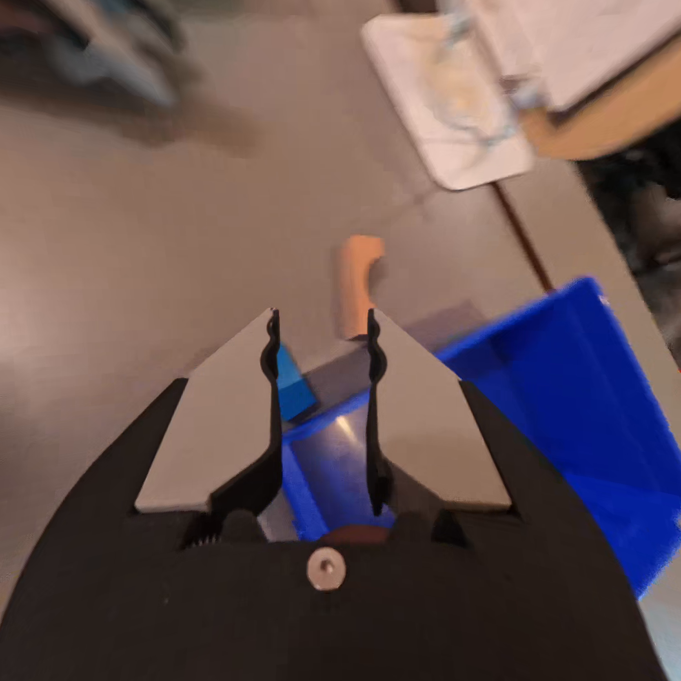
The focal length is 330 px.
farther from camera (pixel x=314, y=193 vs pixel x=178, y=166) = pixel x=314, y=193
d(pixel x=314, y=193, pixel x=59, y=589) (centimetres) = 32.6
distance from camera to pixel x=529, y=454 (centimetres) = 7.5
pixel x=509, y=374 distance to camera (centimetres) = 36.7
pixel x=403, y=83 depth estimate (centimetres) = 38.9
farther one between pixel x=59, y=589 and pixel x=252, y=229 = pixel x=252, y=229
